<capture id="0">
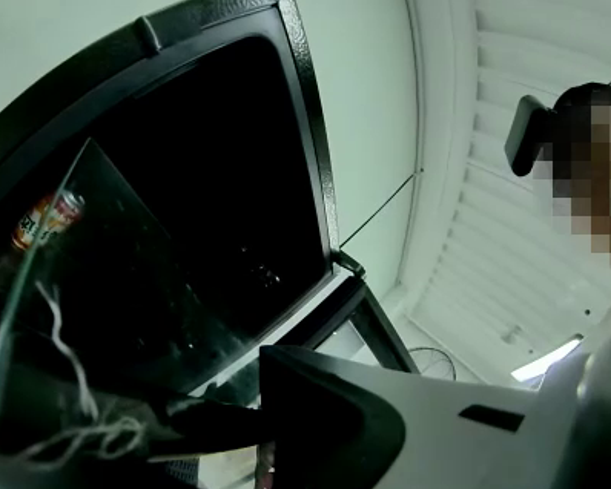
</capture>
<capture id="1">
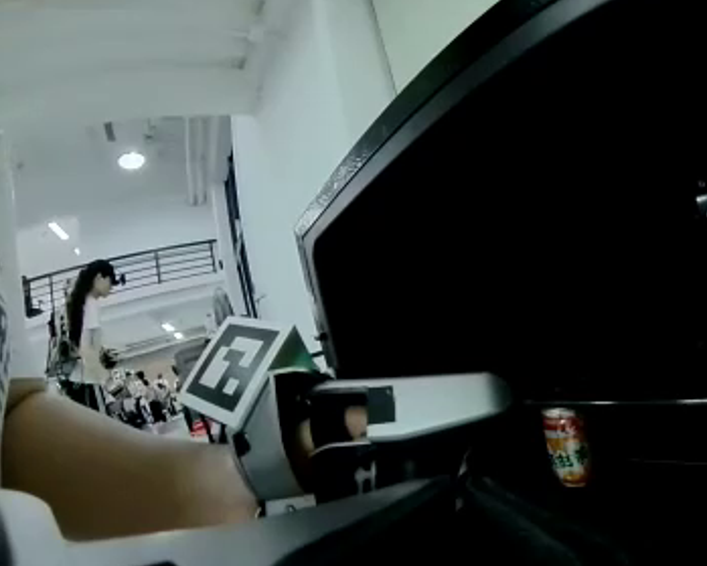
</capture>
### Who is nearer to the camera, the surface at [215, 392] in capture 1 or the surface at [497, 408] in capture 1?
the surface at [497, 408] in capture 1

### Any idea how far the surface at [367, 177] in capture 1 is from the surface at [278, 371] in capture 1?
12.3 centimetres

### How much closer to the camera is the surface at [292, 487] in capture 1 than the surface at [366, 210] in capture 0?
142.7 centimetres

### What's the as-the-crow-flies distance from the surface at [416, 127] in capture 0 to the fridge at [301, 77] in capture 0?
180.9 centimetres

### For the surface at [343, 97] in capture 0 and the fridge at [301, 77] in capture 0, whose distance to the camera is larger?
the surface at [343, 97] in capture 0

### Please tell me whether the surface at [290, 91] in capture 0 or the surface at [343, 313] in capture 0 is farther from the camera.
the surface at [343, 313] in capture 0

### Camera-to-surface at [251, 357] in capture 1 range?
18.1 centimetres

